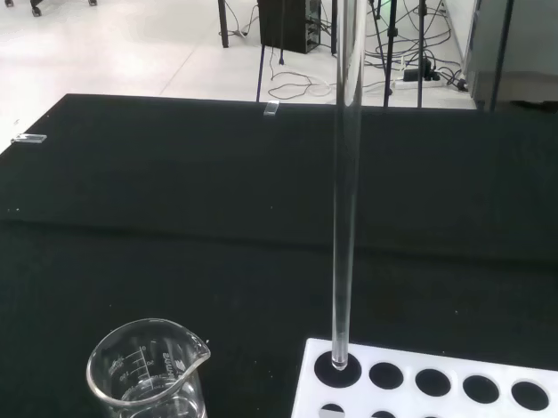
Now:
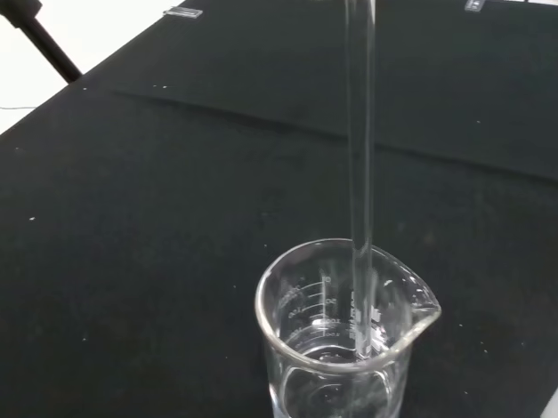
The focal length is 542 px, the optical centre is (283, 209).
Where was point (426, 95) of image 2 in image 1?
[234, 190]
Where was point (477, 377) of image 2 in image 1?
[265, 395]
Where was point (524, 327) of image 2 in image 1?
[297, 354]
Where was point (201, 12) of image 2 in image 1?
[46, 136]
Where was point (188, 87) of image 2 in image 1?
[38, 207]
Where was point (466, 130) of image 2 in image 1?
[262, 214]
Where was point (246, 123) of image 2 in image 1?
[91, 231]
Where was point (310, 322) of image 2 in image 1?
[139, 381]
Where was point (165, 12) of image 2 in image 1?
[13, 140]
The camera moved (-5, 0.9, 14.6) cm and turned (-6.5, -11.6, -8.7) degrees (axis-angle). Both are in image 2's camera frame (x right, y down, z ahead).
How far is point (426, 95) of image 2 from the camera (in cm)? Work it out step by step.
Match in image 1: (234, 190)
Lens distortion: small
Without the rotation = (234, 190) rotated by (6.5, 11.6, 8.7) degrees = (352, 129)
Shift in x = 352 − 426 = -74 px
Pixels from centre = 352 − 283 = 69 px
Depth = (focal length × move right − pixels from centre × move ahead) / shift = (542 × (-5) − 69 × 14.6) / (-74) = (-2710 − 1007.4) / (-74) = -3717.4 / (-74) = 50.2 cm
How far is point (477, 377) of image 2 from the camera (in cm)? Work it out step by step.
Match in image 1: (265, 395)
Lens distortion: small
Without the rotation = (265, 395) rotated by (6.5, 11.6, 8.7) degrees = (351, 333)
Shift in x = 351 − 477 = -126 px
Pixels from centre = 351 − 283 = 68 px
Depth = (focal length × move right − pixels from centre × move ahead) / shift = (542 × (-5) − 68 × 14.6) / (-126) = (-2710 − 992.8) / (-126) = -3702.8 / (-126) = 29.4 cm
